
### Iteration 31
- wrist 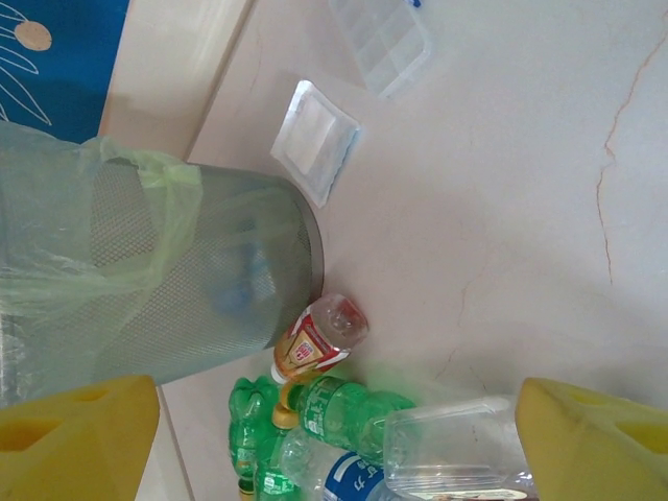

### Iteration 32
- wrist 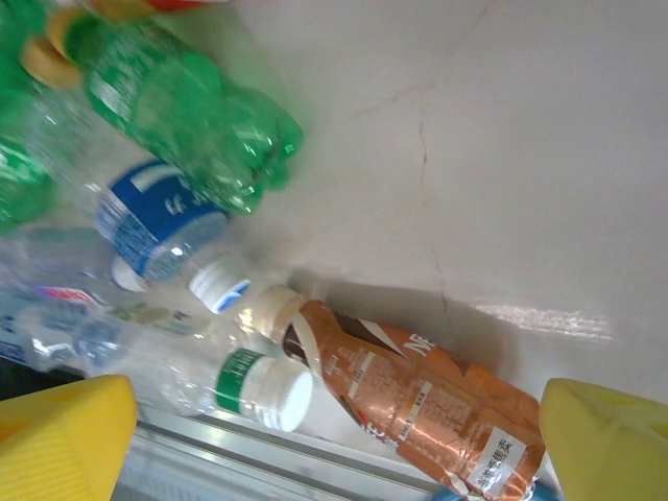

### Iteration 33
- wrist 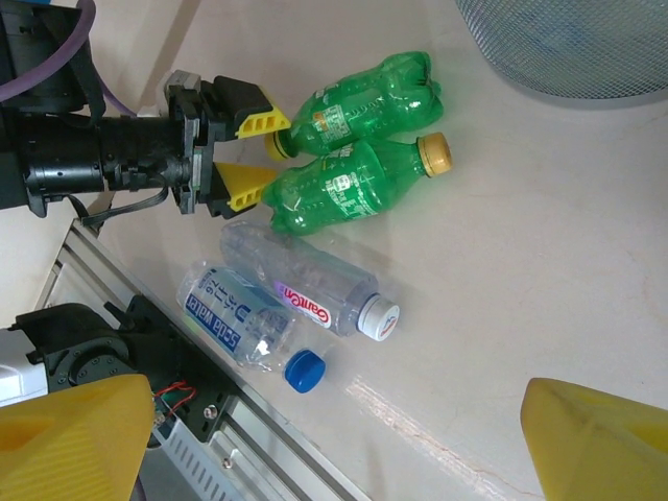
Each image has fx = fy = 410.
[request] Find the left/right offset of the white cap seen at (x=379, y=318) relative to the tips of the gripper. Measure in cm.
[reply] 3.2 centimeters to the right
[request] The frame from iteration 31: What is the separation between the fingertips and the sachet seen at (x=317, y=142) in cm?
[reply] ~37.7 centimeters
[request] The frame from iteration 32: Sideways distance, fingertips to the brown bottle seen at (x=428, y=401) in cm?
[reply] 4.2 centimeters to the right
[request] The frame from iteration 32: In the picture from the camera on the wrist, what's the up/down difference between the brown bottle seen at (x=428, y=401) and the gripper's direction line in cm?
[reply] 7.2 centimeters down
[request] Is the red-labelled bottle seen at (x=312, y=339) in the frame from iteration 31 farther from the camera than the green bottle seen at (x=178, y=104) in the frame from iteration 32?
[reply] yes
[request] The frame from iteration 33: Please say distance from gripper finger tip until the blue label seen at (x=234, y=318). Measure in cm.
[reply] ~27.1 centimeters
